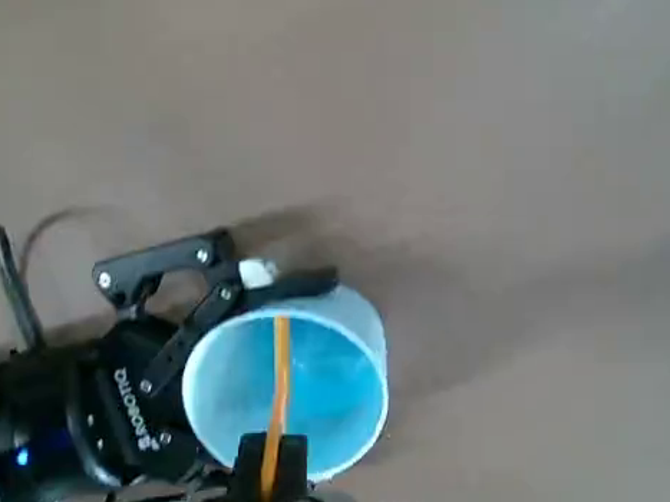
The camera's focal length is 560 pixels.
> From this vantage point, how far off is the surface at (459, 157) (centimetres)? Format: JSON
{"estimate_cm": 26.7}
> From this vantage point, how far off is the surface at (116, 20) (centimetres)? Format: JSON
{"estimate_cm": 29.1}
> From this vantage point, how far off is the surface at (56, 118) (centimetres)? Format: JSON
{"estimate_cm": 30.6}
